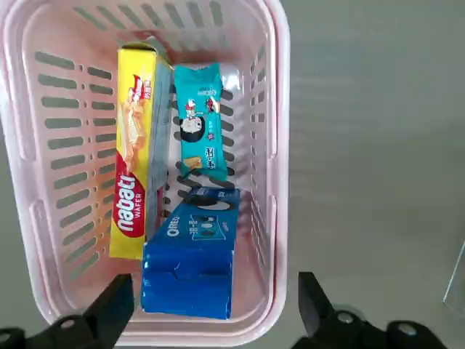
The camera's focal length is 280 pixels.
Rotating the image by a half turn, which half holds the pink basket @ 62,43, right or left? right
A hand reaching in from which edge of the photo is less likely to knock the pink basket @ 62,43, right or left? right
In a nearest-first ordering of the teal packet @ 197,86 and the blue packet @ 189,254 by distance from the camera, would placing the blue packet @ 189,254 first be correct or wrong? correct
Suppose a depth-based mist overlay is applied to the picture. Which of the teal packet @ 197,86 or the blue packet @ 189,254 would be hidden more by the mist? the teal packet
